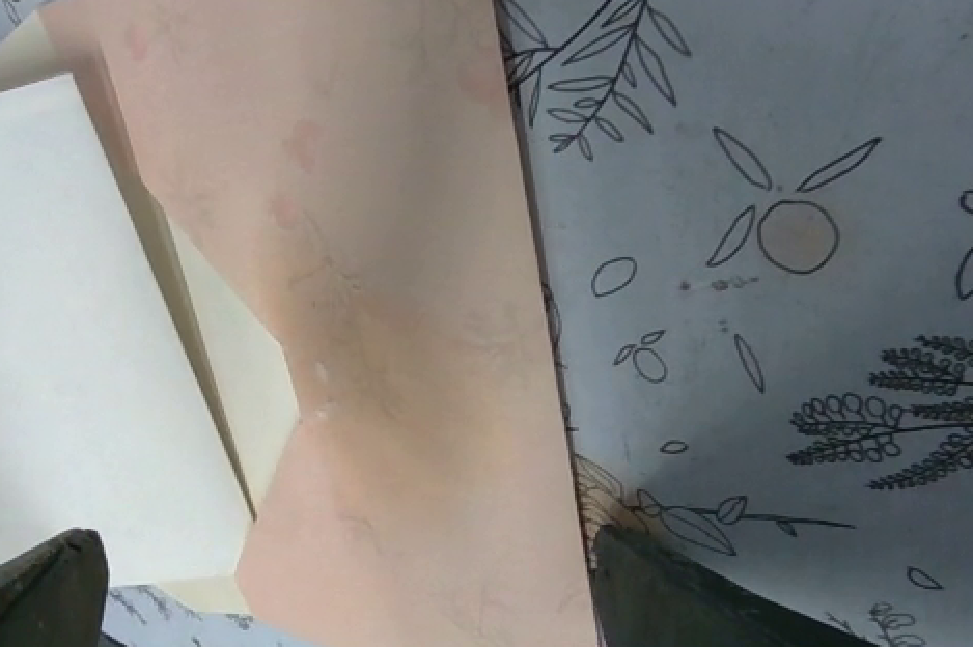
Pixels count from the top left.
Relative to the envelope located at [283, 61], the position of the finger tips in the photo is lower.
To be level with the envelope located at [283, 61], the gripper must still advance 0.06m.
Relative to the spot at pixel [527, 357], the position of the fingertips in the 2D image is lower.
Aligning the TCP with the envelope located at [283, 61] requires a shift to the left.
